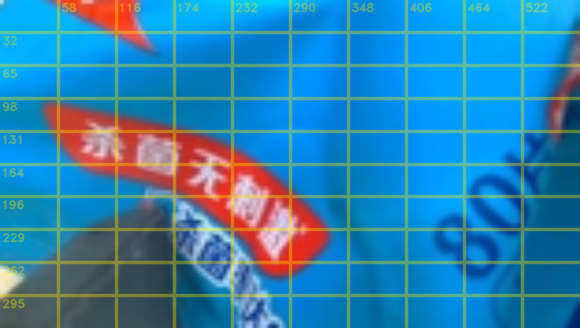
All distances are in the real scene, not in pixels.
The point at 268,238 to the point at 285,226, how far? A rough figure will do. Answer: 3mm
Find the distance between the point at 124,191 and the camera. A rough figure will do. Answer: 92mm
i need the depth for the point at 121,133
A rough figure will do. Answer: 90mm
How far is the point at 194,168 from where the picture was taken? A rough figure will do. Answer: 85mm
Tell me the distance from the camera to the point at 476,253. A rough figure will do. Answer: 59mm
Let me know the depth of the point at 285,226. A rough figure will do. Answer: 75mm
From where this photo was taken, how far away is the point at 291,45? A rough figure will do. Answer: 75mm
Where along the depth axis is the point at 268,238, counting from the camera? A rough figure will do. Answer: 77mm
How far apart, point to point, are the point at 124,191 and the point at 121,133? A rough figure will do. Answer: 8mm
